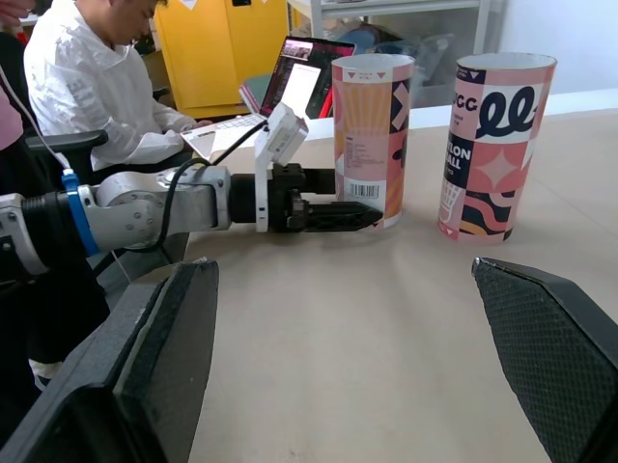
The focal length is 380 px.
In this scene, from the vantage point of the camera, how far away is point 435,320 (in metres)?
0.275

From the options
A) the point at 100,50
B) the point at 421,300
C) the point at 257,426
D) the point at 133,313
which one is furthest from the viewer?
the point at 100,50

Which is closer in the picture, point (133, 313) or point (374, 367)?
point (133, 313)

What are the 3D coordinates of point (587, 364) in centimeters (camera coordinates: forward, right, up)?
(6.2, 4.6, -2.2)

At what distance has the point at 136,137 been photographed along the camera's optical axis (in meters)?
1.161

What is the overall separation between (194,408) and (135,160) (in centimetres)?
122.5

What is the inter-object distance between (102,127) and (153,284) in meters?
1.216

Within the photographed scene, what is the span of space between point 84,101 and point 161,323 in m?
1.230

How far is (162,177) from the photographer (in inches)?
14.08

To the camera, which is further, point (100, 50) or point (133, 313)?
point (100, 50)

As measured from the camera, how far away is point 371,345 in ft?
0.859

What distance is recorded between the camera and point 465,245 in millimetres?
347

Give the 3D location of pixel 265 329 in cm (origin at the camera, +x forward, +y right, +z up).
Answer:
(28.5, -3.5, -7.4)

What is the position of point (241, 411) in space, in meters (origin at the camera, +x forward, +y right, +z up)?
(0.231, -0.043, -0.111)

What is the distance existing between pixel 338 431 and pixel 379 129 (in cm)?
24.1

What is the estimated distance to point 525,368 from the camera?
0.080 meters

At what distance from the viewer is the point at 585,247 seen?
330mm

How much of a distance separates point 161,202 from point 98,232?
5.9 cm

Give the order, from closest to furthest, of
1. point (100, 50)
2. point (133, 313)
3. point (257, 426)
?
point (133, 313)
point (257, 426)
point (100, 50)

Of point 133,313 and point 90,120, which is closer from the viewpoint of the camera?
point 133,313

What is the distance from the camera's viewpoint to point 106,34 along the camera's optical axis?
3.597 feet

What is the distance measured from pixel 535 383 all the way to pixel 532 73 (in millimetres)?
267

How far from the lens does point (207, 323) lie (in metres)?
0.088
